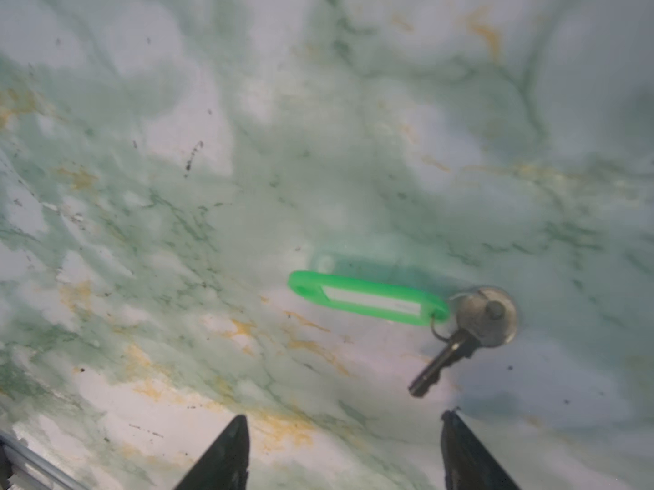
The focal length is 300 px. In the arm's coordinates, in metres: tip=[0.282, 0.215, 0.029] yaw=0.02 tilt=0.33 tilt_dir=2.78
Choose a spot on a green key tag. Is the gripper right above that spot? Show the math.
Green key tag: pixel (384, 301)
Going straight down, the gripper lands at: (355, 384)
Gap right in the picture: about 0.010 m
Gap up in the picture: about 0.038 m
Picture right, in the arm's axes = (cos(yaw), sin(yaw)) = (cos(0.02), sin(0.02)) = (1.000, 0.020)
Picture up, in the arm's axes = (-sin(yaw), cos(yaw)) = (-0.020, 1.000)
Move = gap right * picture right + gap up * picture up = 0.010 * (1.000, 0.020) + 0.038 * (-0.020, 1.000) = (0.009, 0.038) m
New position = tip + move = (0.282, 0.215) + (0.009, 0.038) = (0.291, 0.253) m
Length of the move = sqrt(0.009^2 + 0.038^2) = 0.039 m
Lined up (within 0.02 m)? 0.039 >= 0.02, so no
